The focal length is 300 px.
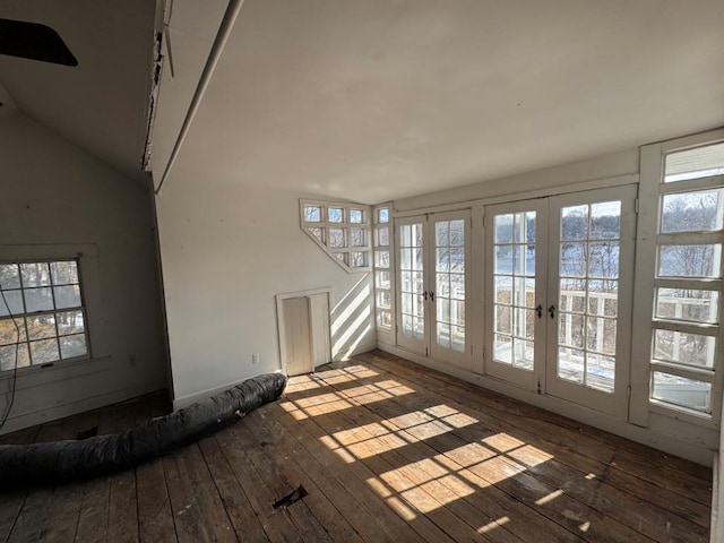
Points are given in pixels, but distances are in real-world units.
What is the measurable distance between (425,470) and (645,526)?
1.30 m

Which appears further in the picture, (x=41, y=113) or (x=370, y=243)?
(x=370, y=243)

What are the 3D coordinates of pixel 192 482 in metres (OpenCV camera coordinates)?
(-1.28, 1.60, 2.30)

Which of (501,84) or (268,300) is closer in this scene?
(501,84)

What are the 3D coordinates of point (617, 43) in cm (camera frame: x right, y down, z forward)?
(107, -96, 128)

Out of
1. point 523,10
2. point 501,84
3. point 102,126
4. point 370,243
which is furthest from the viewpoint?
point 370,243

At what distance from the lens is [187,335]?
10.9 ft

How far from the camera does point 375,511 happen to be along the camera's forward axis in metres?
1.97

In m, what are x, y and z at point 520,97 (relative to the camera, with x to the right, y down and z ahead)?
(0.90, -0.99, 1.73)

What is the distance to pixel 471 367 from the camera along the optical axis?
3.74m

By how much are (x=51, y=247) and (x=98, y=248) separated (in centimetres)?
39

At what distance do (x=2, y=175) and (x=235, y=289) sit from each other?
2.47m

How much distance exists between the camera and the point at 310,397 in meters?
3.54

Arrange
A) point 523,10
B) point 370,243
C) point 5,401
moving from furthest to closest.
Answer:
point 370,243 → point 5,401 → point 523,10

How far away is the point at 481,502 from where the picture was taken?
2.01 meters

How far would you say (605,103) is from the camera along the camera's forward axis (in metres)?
1.76

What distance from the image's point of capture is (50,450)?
2338 mm

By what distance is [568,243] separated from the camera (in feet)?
9.28

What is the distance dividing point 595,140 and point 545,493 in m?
2.56

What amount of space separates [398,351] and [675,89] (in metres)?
3.97

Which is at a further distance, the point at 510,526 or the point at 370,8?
the point at 510,526

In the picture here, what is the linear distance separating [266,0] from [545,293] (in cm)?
311

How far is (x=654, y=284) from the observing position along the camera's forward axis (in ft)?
7.86
